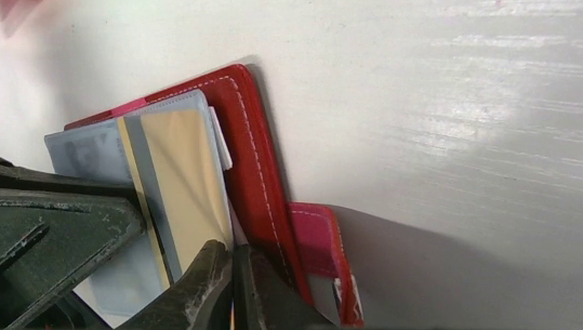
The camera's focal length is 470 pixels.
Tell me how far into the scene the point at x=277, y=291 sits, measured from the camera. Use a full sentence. Looking through the camera, the point at x=277, y=291 is about 0.097 meters away.
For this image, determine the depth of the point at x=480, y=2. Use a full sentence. The point at x=480, y=2 appears at a camera distance of 0.087 meters.
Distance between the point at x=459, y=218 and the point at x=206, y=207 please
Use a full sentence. The distance from the point at x=459, y=218 to the point at x=206, y=207 is 0.081 meters.
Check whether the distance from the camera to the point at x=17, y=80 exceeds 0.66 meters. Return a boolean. False
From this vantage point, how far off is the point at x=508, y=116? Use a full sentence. From where the picture was taken, the point at x=508, y=116 is about 0.088 meters away.
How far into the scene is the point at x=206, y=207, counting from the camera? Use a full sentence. The distance from the camera to the point at x=206, y=207 is 0.151 meters.
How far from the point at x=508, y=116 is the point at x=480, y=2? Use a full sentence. A straight line from the point at x=480, y=2 to the point at x=508, y=116 would be 0.020 meters long.
